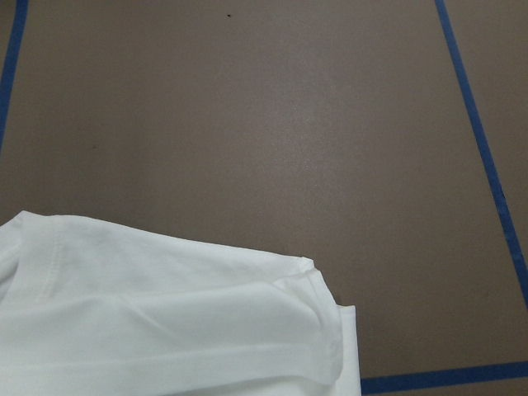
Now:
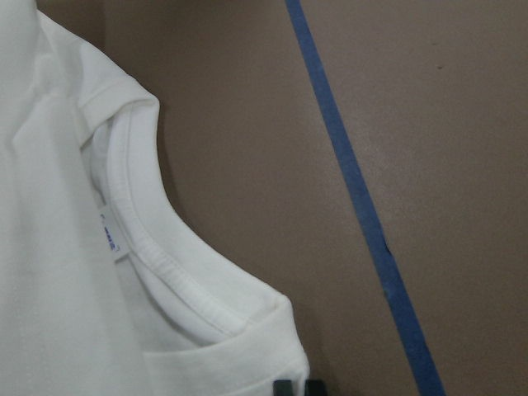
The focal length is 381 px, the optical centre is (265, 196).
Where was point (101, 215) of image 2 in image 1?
out of view
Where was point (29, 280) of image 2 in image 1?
out of view
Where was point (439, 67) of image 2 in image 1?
[96, 145]
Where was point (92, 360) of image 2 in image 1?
out of view
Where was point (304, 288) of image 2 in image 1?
out of view
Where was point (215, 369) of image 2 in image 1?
out of view
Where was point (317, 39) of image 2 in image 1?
[14, 99]
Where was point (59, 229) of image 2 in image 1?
out of view
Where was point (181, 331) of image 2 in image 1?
out of view
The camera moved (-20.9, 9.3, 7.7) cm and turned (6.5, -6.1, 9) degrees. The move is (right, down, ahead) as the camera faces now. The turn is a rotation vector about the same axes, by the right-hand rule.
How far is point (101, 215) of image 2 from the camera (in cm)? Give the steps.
Match in image 1: out of view, so can't triangulate
Estimated depth: about 20.3 cm
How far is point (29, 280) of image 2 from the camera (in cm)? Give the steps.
Match in image 1: out of view, so can't triangulate
Estimated depth: about 17.8 cm
